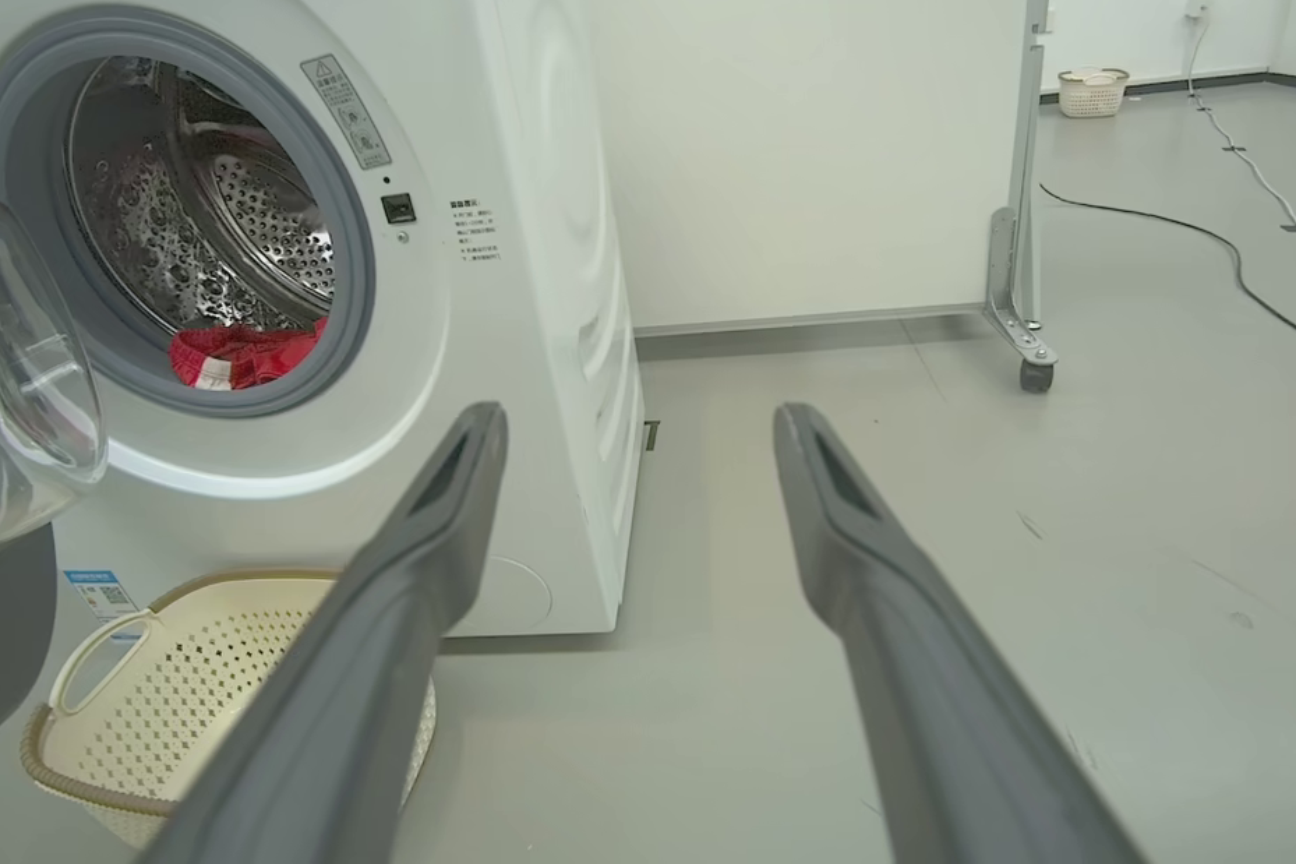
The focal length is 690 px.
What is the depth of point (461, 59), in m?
0.433
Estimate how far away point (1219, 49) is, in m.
2.226
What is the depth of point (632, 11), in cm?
92.0
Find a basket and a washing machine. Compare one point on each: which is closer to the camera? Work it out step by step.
Basket: at (182, 683), depth ≈ 64.7 cm
Washing machine: at (532, 207), depth ≈ 49.1 cm
Depths: 49.1 < 64.7
Closer: washing machine
